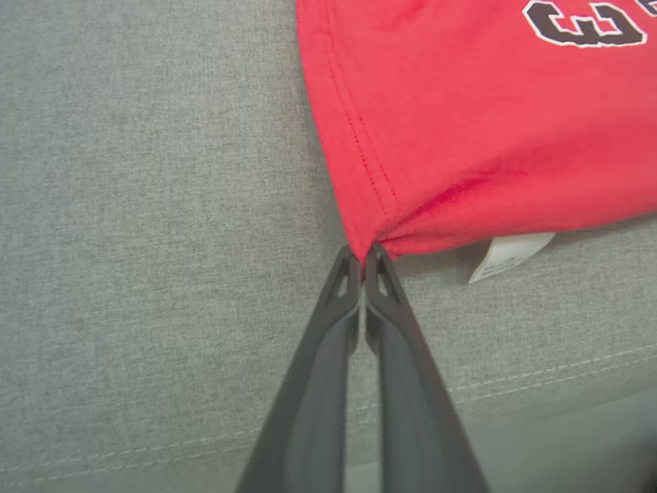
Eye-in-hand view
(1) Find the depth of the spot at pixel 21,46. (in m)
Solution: Roughly 0.183 meters.
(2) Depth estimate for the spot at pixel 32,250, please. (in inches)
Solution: Roughly 5.8 inches from the viewpoint.
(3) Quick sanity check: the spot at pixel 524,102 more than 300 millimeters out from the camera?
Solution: No
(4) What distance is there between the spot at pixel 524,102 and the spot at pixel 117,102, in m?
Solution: The distance is about 0.206 meters.
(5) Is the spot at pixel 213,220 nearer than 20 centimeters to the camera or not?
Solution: Yes
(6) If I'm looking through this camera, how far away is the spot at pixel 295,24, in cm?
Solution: The spot at pixel 295,24 sits about 18.6 centimeters away.
